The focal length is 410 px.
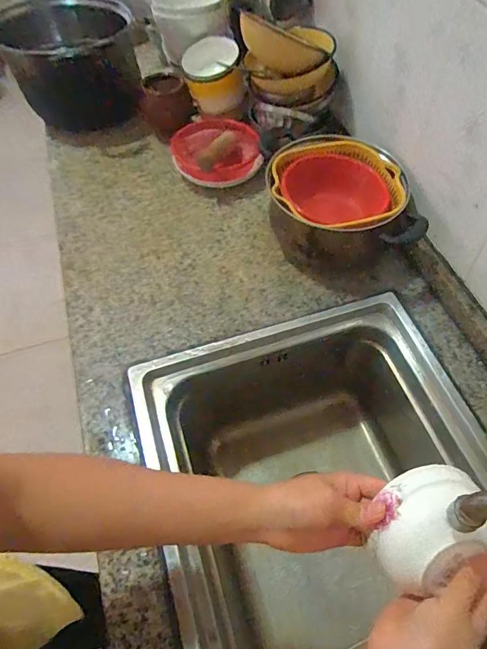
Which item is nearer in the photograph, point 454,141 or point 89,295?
point 454,141

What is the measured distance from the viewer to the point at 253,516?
0.330m

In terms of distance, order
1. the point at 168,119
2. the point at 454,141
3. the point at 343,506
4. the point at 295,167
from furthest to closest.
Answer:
1. the point at 168,119
2. the point at 295,167
3. the point at 454,141
4. the point at 343,506

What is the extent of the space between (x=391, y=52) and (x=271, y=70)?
217 mm

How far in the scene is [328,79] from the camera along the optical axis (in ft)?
2.661

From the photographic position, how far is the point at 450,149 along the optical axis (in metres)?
0.600

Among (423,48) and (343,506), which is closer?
(343,506)

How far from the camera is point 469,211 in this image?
1.919 feet

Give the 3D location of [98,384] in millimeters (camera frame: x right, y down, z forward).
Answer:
(-206, 96, 643)

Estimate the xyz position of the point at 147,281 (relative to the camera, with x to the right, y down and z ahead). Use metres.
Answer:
(-0.156, -0.066, 0.764)

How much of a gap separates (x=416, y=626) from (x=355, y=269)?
0.559 meters

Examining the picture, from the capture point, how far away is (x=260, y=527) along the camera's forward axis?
333 millimetres

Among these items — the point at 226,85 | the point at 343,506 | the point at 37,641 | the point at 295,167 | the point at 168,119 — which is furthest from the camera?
the point at 168,119

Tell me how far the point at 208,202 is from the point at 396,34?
432 mm

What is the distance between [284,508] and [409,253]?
1.736ft

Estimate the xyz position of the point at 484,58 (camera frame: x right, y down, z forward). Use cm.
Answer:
(29.2, -31.3, 48.8)

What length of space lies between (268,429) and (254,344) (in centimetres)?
23.6

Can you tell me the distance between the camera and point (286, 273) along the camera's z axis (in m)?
0.741

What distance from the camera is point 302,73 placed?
31.34 inches

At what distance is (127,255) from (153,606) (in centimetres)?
57.4

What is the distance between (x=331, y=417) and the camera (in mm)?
796

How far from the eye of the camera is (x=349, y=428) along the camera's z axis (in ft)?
2.582
